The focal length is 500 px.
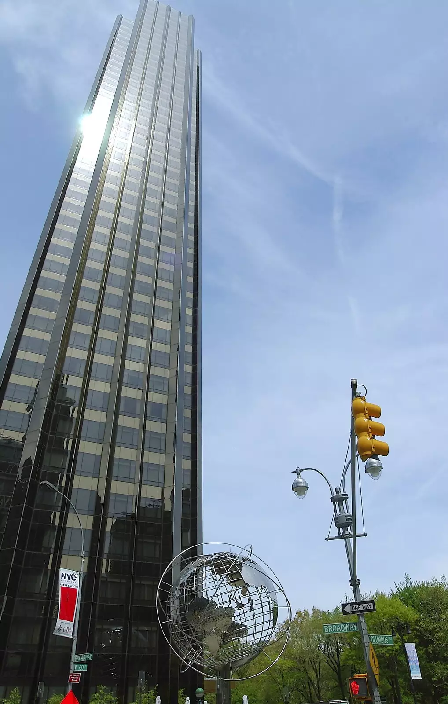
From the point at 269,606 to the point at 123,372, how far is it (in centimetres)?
4525

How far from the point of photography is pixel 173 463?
5519 centimetres

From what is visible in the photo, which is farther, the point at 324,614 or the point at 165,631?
the point at 324,614

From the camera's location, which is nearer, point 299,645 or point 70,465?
point 70,465

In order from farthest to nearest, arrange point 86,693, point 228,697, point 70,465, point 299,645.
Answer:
point 299,645 → point 70,465 → point 86,693 → point 228,697

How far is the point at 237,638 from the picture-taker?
609 inches

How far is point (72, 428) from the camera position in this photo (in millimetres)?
52781

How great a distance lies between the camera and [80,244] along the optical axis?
6562 centimetres

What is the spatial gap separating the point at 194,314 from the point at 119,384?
68.0 ft

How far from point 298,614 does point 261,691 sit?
11.8m

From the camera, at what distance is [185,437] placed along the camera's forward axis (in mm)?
61438

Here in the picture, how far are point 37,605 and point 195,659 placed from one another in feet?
110

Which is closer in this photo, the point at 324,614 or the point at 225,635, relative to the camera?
the point at 225,635

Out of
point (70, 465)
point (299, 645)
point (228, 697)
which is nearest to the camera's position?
point (228, 697)

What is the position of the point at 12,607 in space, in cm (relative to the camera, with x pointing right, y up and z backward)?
(-1765, -2132, -4131)

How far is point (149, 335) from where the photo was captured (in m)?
63.9

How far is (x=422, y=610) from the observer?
54594mm

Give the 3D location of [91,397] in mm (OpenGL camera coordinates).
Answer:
(-14942, -5196, -55938)

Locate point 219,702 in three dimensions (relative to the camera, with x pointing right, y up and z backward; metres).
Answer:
(-0.13, -10.67, -15.05)

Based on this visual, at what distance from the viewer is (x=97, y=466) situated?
51969 mm

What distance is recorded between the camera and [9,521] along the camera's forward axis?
44781 mm

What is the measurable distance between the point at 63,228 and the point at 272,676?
2576 inches

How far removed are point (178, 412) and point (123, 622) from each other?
22.7 meters
